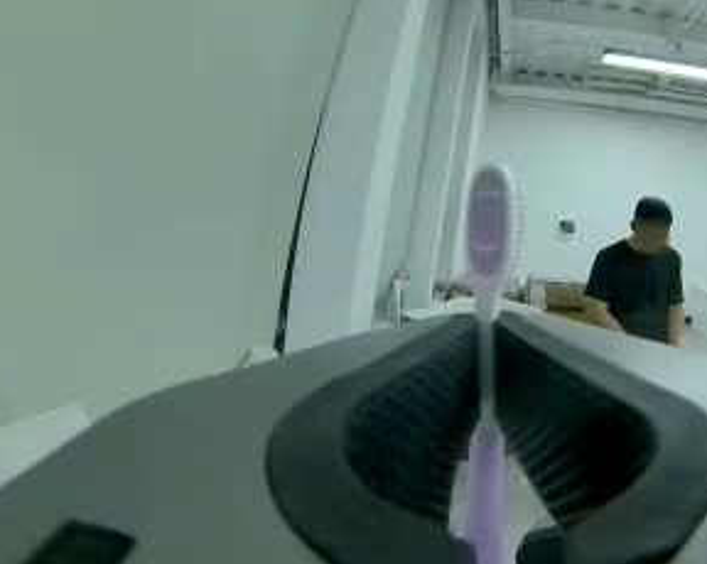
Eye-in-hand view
<question>distance from the surface at (155, 231) to the surface at (693, 290) (centimetres)?</question>
<answer>430 cm.</answer>
<question>How far away from the viewer does the surface at (693, 290) sit (centimetres)?</question>
<answer>285 cm.</answer>
<question>which is nearer, the surface at (538, 160) or the surface at (408, 241)</question>
<answer>The surface at (408, 241).</answer>
<question>is the camera less than 320 cm away from the surface at (627, 285)
Reply YES or NO.</question>
<answer>YES.</answer>
<question>Could you figure out which of the surface at (155, 231) and the surface at (295, 317) is farther away?</question>
<answer>The surface at (295, 317).</answer>
